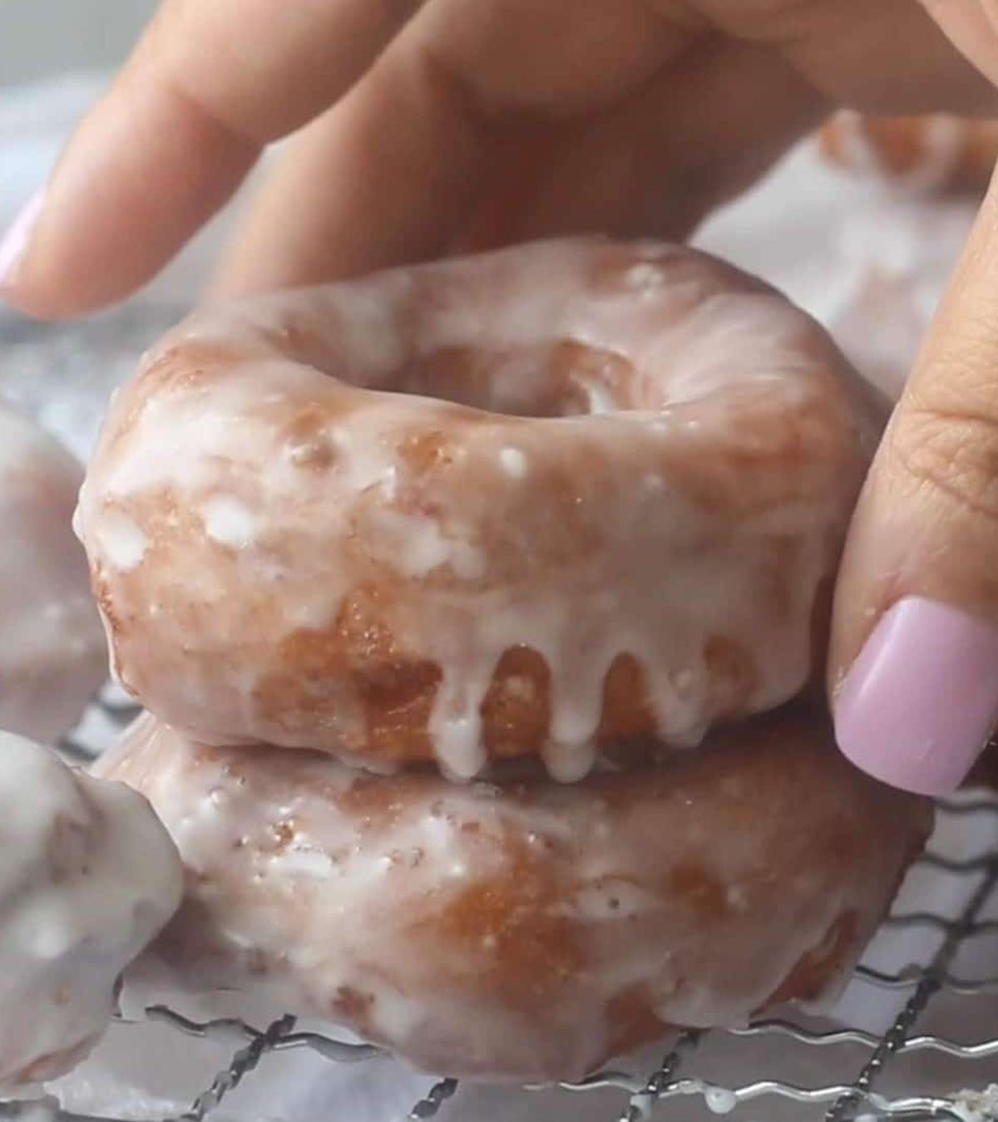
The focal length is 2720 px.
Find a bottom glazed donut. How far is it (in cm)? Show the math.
Position in the image: (526, 893)
Edge pixels: (189, 893), (896, 888)
Size in pixels = sqrt((896 - 189)^2 + (893 - 888)^2) = 707 px
Real size ≈ 7.2 cm
Distance = focal length * real size / size in pixels = 2720 * 7.2 / 707 = 27.7 cm
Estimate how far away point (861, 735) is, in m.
0.273
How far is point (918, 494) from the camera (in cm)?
26.9
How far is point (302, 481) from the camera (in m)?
0.267
